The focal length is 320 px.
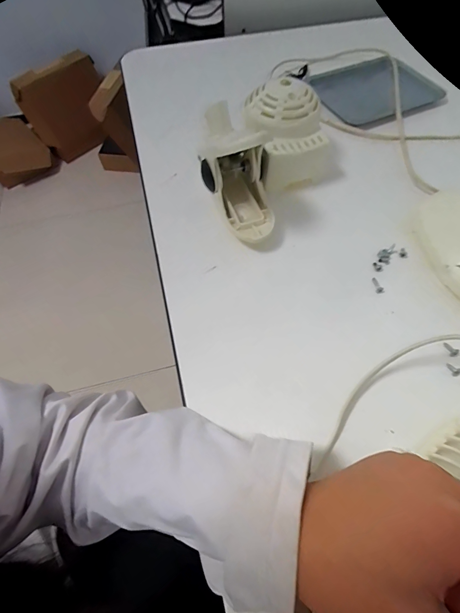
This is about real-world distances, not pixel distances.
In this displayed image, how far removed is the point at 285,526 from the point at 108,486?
0.109m

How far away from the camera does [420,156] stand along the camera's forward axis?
409 millimetres

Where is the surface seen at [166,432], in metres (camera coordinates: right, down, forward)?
(-0.042, 0.085, 0.215)

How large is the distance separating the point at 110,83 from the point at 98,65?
1.367 feet

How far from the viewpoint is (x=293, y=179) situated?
1.179ft

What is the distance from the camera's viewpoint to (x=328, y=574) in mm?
136

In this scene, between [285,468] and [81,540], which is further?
[81,540]

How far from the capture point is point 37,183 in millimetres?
1405

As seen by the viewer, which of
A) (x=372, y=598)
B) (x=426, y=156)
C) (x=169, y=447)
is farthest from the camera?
(x=426, y=156)

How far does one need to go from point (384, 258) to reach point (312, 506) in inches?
9.83

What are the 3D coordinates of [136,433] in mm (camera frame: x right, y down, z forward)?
(-63, 86, 216)

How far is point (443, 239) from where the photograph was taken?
308 millimetres

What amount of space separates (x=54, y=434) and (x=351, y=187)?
379 millimetres

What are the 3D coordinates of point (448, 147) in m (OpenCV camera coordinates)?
(0.280, -0.204, 0.410)

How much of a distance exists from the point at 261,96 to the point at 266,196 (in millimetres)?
106

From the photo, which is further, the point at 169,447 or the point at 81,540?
the point at 81,540

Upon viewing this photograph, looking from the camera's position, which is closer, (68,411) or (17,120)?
(68,411)

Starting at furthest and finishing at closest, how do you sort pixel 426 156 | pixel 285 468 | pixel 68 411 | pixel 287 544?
pixel 426 156
pixel 68 411
pixel 285 468
pixel 287 544

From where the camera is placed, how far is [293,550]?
145 mm

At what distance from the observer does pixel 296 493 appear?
16.1 centimetres

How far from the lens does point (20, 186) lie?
1.360m

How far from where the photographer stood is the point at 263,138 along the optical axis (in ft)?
0.870

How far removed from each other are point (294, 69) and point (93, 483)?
590 millimetres
